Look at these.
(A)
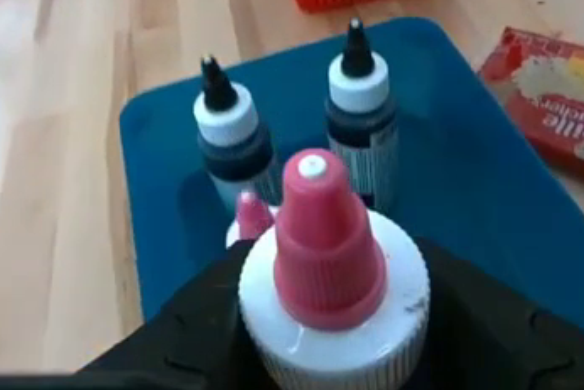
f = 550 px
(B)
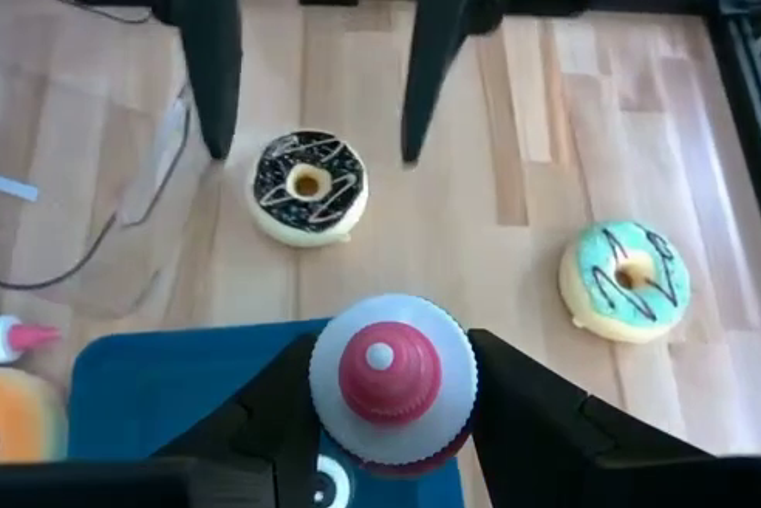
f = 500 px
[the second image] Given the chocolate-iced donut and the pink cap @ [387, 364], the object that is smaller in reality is the pink cap.
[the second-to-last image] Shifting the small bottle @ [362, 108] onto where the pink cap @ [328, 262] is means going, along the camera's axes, 29 millimeters left, 37 millimeters down and 181 millimeters back.
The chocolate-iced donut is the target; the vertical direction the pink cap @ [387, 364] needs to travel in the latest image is up.
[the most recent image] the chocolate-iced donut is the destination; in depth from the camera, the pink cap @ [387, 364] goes farther
